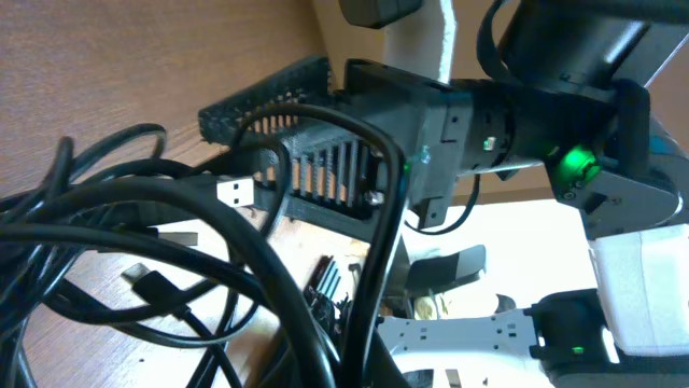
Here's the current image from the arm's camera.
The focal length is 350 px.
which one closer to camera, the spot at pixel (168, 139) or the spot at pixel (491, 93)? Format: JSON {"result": "spot at pixel (491, 93)"}
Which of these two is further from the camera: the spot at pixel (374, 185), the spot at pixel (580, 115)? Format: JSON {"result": "spot at pixel (580, 115)"}
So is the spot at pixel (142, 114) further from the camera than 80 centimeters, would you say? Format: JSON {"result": false}
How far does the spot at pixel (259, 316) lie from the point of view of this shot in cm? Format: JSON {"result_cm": 50.6}
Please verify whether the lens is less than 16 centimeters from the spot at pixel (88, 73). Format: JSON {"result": false}
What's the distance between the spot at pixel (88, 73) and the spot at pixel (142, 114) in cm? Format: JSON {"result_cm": 6.0}
